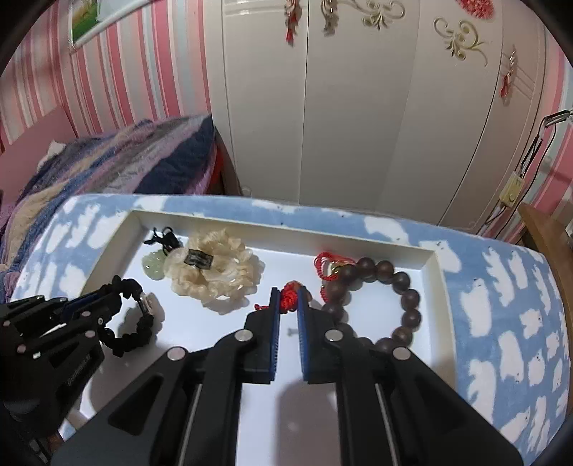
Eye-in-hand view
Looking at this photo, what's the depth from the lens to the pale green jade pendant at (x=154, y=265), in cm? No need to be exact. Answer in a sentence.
Relative to the camera, the pale green jade pendant at (x=154, y=265) sits at a depth of 19 cm.

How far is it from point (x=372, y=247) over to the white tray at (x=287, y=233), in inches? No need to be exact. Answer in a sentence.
The real-world distance between point (x=372, y=247) and the white tray at (x=287, y=233) is approximately 3 in.

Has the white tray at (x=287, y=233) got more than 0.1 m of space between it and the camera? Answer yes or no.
Yes.

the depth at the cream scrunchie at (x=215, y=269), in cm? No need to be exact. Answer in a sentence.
Measured from the camera, the cream scrunchie at (x=215, y=269) is 18 cm away.

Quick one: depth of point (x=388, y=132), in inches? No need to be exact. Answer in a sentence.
In this image, the depth of point (x=388, y=132) is roughly 30 in.

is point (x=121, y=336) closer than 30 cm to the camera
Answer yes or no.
Yes.

